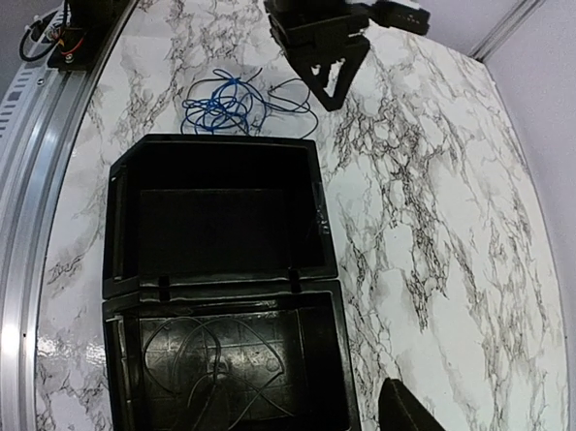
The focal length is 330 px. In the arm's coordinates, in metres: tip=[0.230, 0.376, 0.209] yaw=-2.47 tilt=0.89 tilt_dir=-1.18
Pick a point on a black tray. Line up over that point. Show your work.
Black tray: pixel (308, 415)
Going straight down, the gripper lands at: (230, 372)
Gap right in the image ≈ 0.066 m
Gap up in the image ≈ -0.039 m
Image right, in the arm's axes = (cos(yaw), sin(yaw)) = (cos(-2.47), sin(-2.47)) = (-0.783, -0.622)
Image up, in the arm's axes = (-sin(yaw), cos(yaw)) = (0.622, -0.783)
Move = gap right × image right + gap up × image up = 0.066 × (-0.783, -0.622) + (-0.039) × (0.622, -0.783) = (-0.076, -0.011) m
Goal = tip + move = (0.230, 0.376) + (-0.076, -0.011) = (0.154, 0.365) m
Distance to move = √((-0.076)² + (-0.011)²) = 0.077 m
Lined up before the move (within 0.02 m)? 0.077 ≥ 0.02, so no
